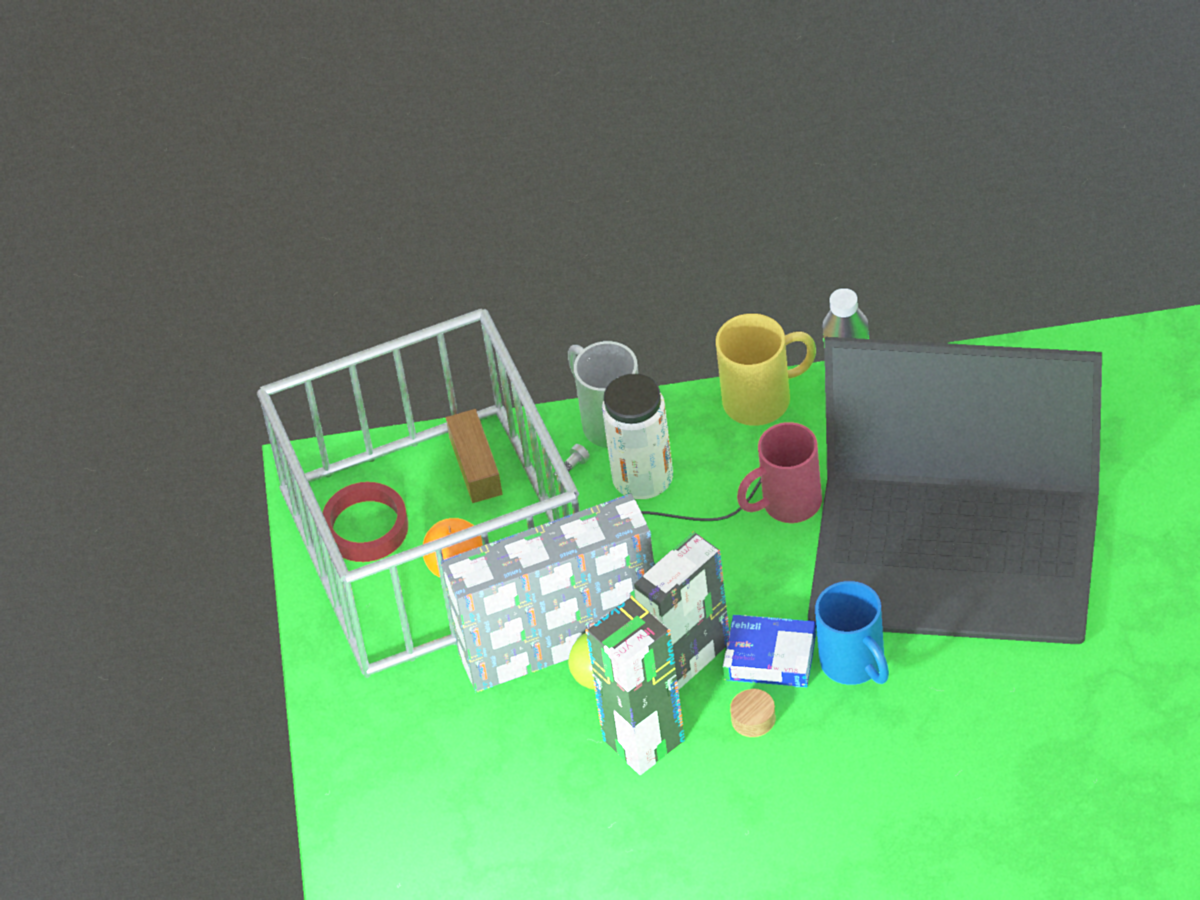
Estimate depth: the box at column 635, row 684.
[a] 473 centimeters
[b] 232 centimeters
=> [a]
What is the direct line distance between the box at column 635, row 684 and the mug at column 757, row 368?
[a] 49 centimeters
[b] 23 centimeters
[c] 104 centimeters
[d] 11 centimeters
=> [a]
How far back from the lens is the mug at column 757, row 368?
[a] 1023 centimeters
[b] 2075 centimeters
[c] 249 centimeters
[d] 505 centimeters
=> [d]
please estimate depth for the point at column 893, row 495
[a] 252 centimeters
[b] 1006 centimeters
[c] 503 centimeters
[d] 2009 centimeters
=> [c]
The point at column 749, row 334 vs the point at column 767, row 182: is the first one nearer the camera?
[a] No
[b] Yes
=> [b]
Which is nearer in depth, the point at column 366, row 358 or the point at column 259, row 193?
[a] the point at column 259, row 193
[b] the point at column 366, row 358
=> [b]
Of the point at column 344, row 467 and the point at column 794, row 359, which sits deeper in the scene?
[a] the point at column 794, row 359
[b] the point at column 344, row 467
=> [a]
